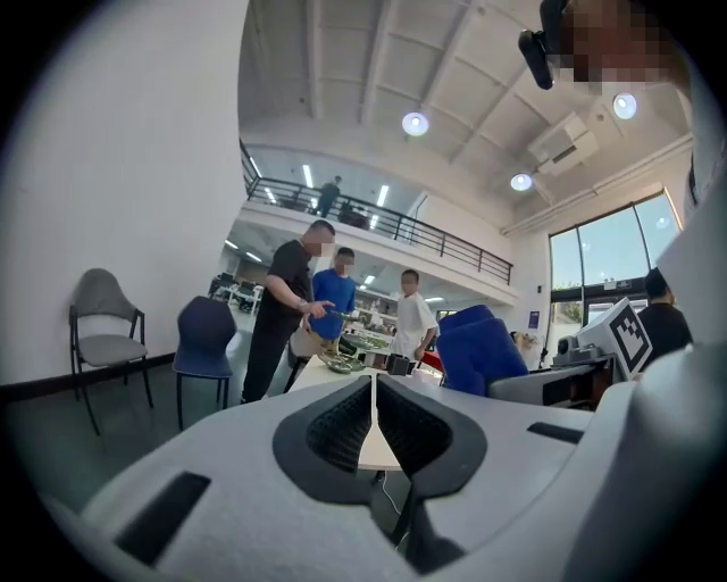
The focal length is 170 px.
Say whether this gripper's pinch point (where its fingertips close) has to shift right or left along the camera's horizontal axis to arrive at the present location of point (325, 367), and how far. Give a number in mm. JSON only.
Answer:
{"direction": "left", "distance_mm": 215}

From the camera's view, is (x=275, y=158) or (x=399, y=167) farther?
(x=275, y=158)

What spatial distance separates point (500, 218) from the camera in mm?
4654

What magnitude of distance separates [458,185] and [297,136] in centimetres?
500.8

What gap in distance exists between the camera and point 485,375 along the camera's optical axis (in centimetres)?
13.8

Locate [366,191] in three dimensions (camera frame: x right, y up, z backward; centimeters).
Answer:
(-9.6, 370.6, -587.4)

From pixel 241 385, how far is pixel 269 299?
1.176 metres

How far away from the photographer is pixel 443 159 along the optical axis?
169.96 inches

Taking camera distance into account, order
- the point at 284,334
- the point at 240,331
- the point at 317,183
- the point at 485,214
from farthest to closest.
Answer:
the point at 317,183
the point at 485,214
the point at 240,331
the point at 284,334

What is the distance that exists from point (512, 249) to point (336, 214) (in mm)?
5591

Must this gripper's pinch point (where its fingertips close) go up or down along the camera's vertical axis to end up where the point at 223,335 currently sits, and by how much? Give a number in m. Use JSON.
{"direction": "down", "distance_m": 0.297}

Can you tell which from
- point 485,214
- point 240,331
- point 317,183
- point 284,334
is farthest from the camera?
point 317,183

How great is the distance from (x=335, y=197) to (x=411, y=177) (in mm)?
2200

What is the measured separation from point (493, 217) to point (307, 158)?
6.487 meters

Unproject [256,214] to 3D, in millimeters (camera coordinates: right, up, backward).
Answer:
(-2603, 1774, -3362)

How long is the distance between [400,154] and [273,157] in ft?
14.769

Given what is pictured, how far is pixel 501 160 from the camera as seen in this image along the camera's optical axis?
11.254ft

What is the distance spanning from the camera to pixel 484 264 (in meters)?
4.346

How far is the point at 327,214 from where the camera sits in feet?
13.012

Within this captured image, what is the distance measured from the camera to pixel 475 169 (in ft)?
13.572

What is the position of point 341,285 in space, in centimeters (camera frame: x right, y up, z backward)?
(-28.5, 5.2, -175.8)

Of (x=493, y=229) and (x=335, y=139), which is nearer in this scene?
(x=335, y=139)

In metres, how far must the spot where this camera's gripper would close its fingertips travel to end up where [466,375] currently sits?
0.097

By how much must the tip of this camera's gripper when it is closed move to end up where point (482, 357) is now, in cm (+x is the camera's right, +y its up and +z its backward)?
(10.3, -1.2, -3.5)

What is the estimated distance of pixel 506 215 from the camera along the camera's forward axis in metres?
4.681

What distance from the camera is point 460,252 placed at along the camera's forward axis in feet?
13.916
